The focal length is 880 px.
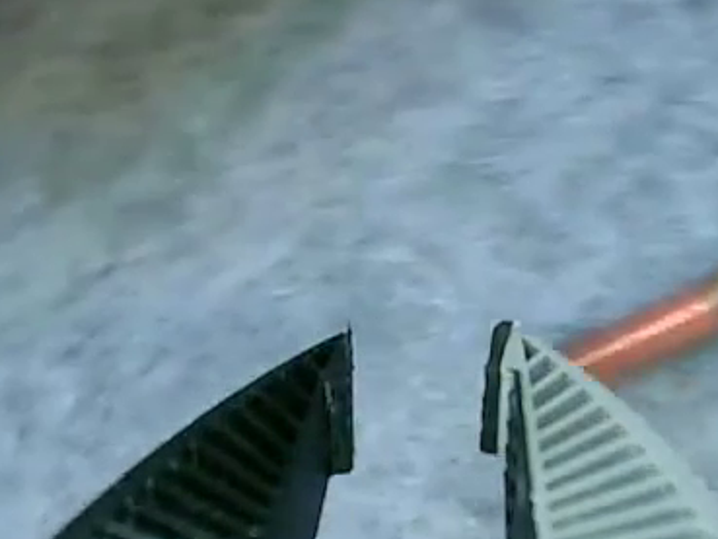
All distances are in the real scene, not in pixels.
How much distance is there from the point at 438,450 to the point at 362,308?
0.030 m

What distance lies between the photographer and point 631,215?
0.450ft

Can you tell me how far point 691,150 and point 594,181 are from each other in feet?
0.050

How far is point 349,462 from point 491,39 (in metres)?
0.065

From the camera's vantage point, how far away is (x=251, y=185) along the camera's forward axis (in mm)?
143

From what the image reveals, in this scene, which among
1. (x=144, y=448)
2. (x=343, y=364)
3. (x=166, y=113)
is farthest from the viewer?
(x=144, y=448)

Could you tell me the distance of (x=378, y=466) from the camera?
0.160m

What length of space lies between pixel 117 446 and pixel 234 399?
6.1 centimetres

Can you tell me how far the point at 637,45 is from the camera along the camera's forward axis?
5.02 inches

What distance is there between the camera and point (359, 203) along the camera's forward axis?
0.142 metres

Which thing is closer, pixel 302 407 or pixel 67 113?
pixel 302 407

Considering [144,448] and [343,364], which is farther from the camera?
[144,448]

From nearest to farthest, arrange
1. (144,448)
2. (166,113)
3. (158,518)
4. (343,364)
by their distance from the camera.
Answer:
(158,518), (343,364), (166,113), (144,448)

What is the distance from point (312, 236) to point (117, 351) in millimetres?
41

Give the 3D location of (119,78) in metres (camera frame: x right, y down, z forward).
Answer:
(-0.038, -0.030, 0.139)

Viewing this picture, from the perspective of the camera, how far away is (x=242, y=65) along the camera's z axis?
13.5 cm

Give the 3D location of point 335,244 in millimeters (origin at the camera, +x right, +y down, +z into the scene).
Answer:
(-4, -4, 145)

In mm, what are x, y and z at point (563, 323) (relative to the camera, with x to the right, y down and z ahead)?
(34, 9, 146)

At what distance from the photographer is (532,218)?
139 millimetres

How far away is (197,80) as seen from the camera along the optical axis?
5.40 inches

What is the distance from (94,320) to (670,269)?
0.319ft

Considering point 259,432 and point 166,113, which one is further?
point 166,113

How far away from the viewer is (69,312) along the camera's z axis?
6.09 inches
